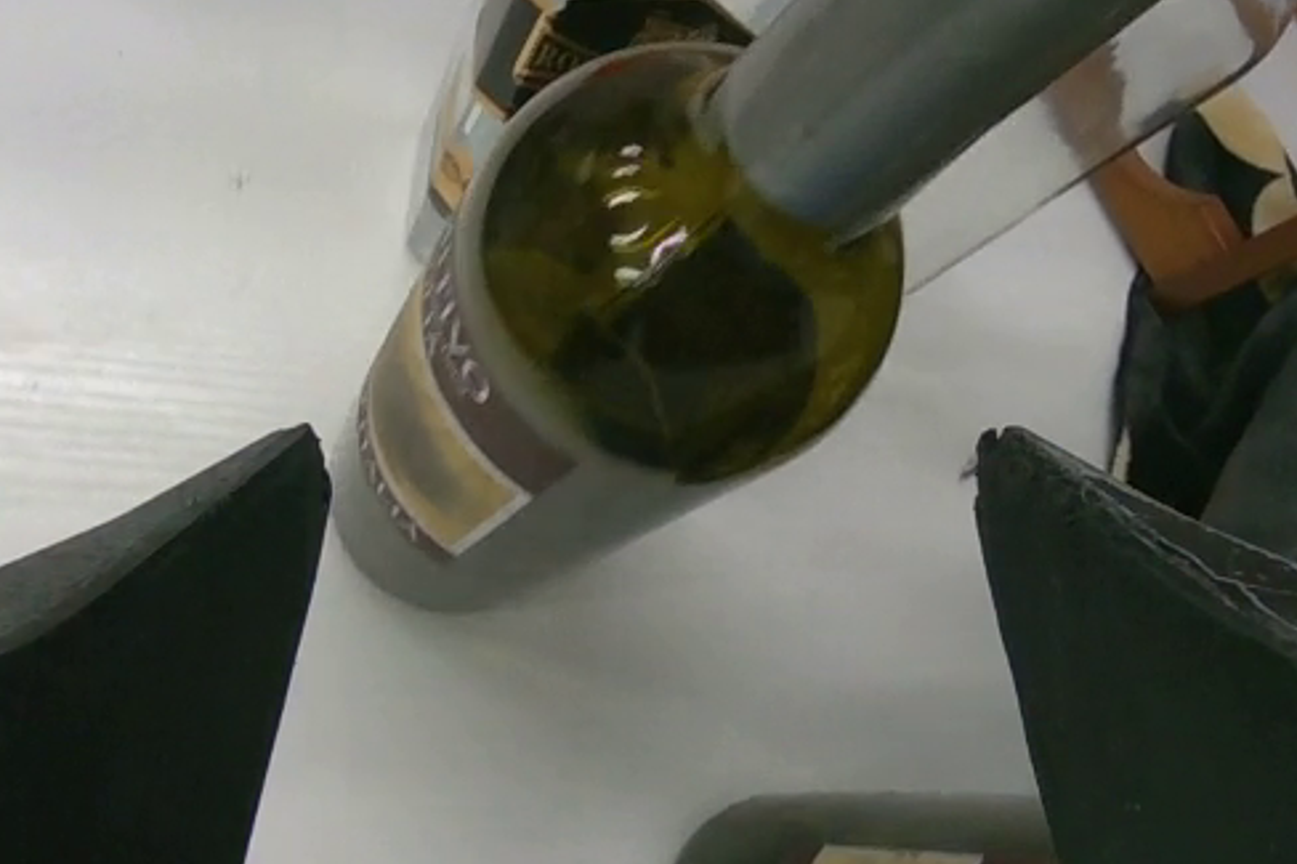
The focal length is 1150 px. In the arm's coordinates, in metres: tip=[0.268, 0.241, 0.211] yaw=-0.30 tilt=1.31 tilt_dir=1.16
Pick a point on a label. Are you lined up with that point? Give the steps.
Label: pixel (455, 461)
Where the gripper would land if it went straight down: (364, 639)
Error right in the picture: about -0.008 m, ignoring height (the point only appears right of the landing spot because of the viewpoint)
Error up in the picture: about 0.015 m
Picture right, in the arm's axes = (cos(yaw), sin(yaw)) = (cos(-0.30), sin(-0.30)) = (0.955, -0.296)
Picture up, in the arm's axes = (-sin(yaw), cos(yaw)) = (0.296, 0.955)
Move = error right * picture right + error up * picture up = -0.008 * (0.955, -0.296) + 0.015 * (0.296, 0.955) = (-0.003, 0.017) m
Goal = tip + move = (0.268, 0.241) + (-0.003, 0.017) = (0.265, 0.258) m
Length of the move = sqrt((-0.003)^2 + 0.017^2) = 0.017 m
Lined up (within 0.02 m)? 0.017 < 0.02, so yes
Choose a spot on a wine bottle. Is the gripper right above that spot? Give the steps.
Wine bottle: pixel (636, 341)
Where the gripper would land if it went straight down: (364, 639)
Error right in the picture: about 0.003 m
Error up in the picture: about 0.019 m
Picture right, in the arm's axes = (cos(yaw), sin(yaw)) = (cos(-0.30), sin(-0.30)) = (0.955, -0.296)
Picture up, in the arm's axes = (-sin(yaw), cos(yaw)) = (0.296, 0.955)
Move = error right * picture right + error up * picture up = 0.003 * (0.955, -0.296) + 0.019 * (0.296, 0.955) = (0.008, 0.017) m
Goal = tip + move = (0.268, 0.241) + (0.008, 0.017) = (0.276, 0.258) m
Length of the move = sqrt(0.008^2 + 0.017^2) = 0.019 m
Lined up (within 0.02 m)? 0.019 < 0.02, so yes
